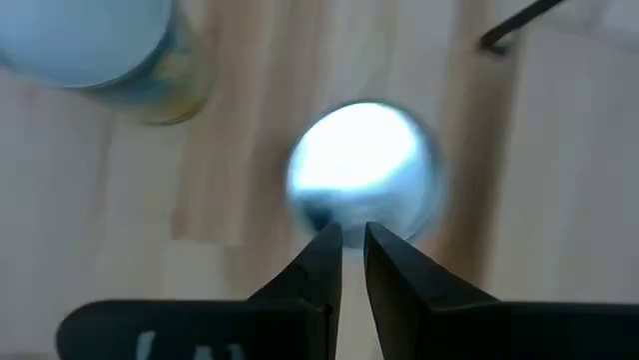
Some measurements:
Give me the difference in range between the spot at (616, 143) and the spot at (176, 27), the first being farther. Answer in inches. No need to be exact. The spot at (616, 143) sits 4 in further back.
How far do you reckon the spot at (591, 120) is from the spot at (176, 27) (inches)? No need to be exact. It comes to 10 in.
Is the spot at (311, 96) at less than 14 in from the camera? yes
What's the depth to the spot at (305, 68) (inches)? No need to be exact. 9 in or so.
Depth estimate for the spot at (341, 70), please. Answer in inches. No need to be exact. 9 in, roughly.
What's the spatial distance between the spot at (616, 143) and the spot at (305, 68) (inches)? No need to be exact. Just about 9 in.
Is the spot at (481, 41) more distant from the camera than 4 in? yes
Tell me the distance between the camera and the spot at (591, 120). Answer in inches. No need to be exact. Depth: 9 in.
